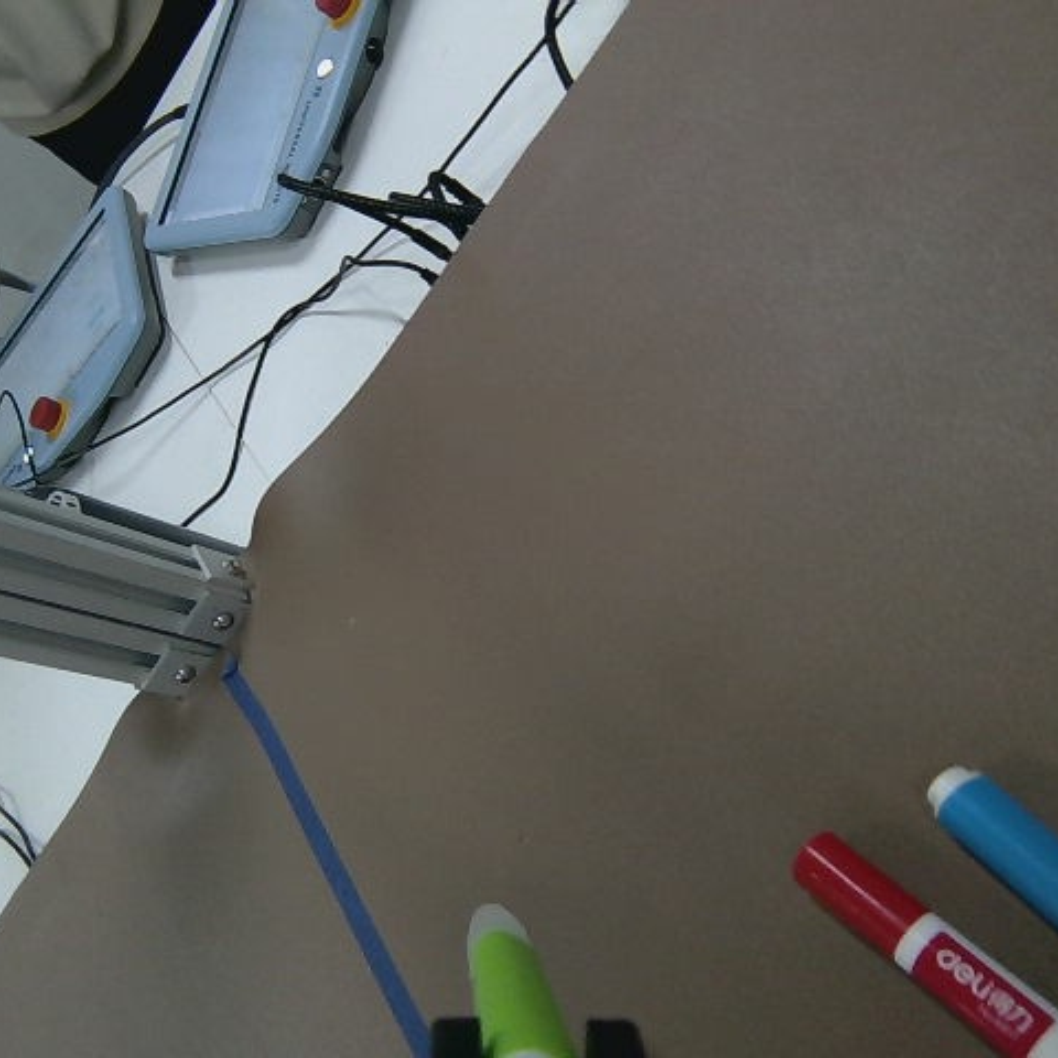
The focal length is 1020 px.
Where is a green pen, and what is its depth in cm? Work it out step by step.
Position in the image: (521, 1019)
Edges: (474, 991), (543, 978)
Apparent size = √((543 - 474)² + (991 - 978)²) = 70 px
True size ≈ 1.2 cm
Depth = focal length · true size / apparent size = 1020 · 1.2 / 70 = 17.5 cm
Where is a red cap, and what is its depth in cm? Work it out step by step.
Position in the image: (849, 887)
Edges: (802, 848), (905, 931)
Apparent size = √((905 - 802)² + (931 - 848)²) = 132 px
True size ≈ 2.9 cm
Depth = focal length · true size / apparent size = 1020 · 2.9 / 132 = 22.4 cm
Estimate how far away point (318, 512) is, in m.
0.428
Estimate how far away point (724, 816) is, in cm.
27.1
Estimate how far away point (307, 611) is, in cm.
41.6
